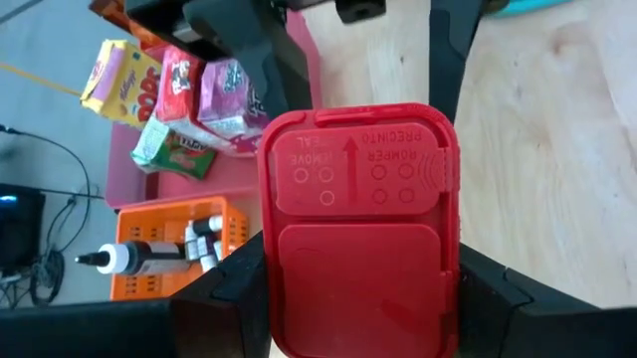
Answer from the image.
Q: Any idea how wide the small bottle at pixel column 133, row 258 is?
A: Best guess: 3.3 cm.
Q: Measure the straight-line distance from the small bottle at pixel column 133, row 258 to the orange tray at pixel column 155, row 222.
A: The distance is about 7.9 cm.
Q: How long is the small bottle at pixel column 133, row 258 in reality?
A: Estimated 10.3 cm.
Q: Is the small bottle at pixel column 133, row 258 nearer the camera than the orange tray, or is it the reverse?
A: The small bottle is closer to the camera.
